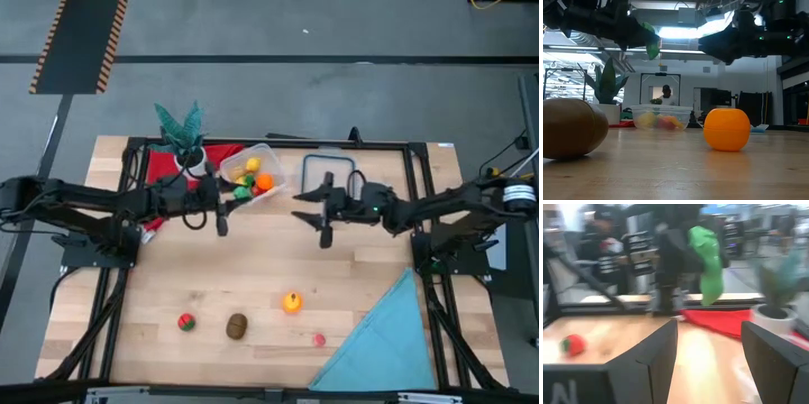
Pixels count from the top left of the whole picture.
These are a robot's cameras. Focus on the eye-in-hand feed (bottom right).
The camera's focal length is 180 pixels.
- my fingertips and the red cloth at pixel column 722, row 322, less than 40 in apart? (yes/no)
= yes
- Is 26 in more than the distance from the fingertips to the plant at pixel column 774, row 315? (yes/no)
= yes
